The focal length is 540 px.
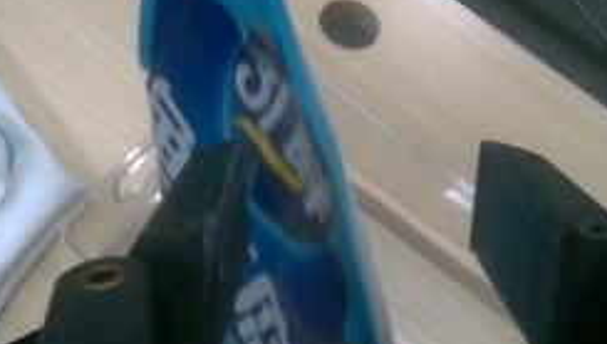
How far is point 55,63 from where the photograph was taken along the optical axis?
370 millimetres

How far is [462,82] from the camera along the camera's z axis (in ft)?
1.387

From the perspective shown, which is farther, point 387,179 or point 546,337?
point 387,179

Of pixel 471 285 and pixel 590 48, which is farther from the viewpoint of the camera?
pixel 590 48

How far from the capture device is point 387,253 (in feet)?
1.190

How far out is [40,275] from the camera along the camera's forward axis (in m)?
0.323

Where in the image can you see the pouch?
(263, 154)

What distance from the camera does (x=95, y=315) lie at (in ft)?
0.201

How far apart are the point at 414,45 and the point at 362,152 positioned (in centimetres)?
10.8

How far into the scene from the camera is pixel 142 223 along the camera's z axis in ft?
1.119

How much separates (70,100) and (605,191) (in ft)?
1.295

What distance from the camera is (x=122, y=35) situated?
1.268ft

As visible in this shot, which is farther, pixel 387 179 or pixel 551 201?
pixel 387 179

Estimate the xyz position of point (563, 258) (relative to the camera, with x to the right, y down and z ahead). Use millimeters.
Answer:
(34, 11, 71)

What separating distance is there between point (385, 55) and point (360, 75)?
29 mm

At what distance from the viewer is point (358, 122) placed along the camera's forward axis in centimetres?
39.5

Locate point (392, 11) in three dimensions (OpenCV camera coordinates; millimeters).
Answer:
(74, -133, 438)
